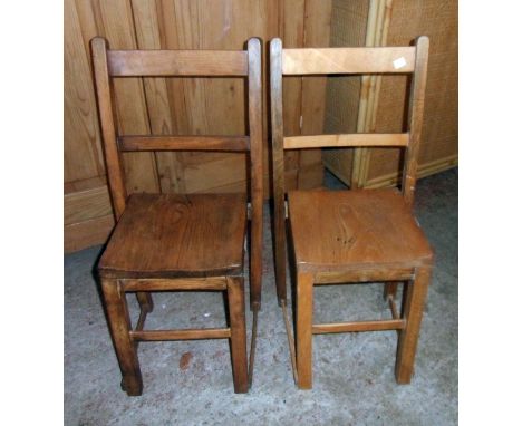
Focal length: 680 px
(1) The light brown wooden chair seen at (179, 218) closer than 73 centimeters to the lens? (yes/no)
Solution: No
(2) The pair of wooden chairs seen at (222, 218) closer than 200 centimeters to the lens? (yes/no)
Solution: Yes
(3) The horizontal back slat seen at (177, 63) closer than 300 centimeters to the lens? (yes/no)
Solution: Yes
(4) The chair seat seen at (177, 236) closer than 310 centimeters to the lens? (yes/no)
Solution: Yes
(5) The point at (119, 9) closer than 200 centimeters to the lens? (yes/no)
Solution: Yes
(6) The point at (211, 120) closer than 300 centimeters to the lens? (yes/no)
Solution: Yes
